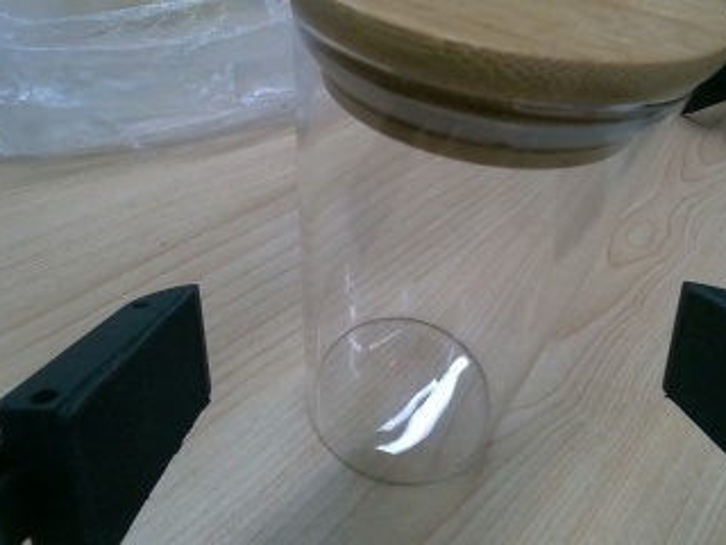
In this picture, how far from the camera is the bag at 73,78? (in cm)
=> I'd estimate 21.2 cm.
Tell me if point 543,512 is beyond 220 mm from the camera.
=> No
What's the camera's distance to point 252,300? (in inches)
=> The camera is 7.4 in from point 252,300.
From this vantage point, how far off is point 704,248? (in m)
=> Approximately 0.231 m.
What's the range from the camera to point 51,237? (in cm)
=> About 20.2 cm from the camera.
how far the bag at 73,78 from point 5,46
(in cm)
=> Straight line: 2.4 cm.
